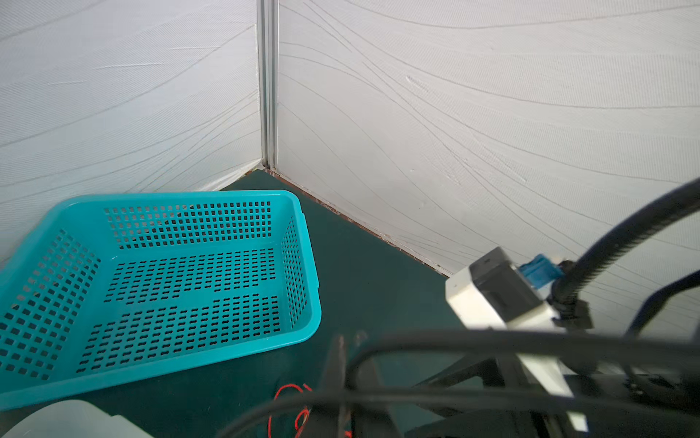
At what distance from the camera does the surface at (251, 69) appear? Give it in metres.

Approximately 0.550 m.

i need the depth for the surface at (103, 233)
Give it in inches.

About 15.5 in.

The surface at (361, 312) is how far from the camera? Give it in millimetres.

Around 444 mm.

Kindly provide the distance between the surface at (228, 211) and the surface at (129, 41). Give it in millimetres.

About 264 mm, straight-line.

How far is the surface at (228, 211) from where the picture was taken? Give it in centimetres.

44.8 cm, roughly.

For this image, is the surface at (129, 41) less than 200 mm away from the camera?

No.

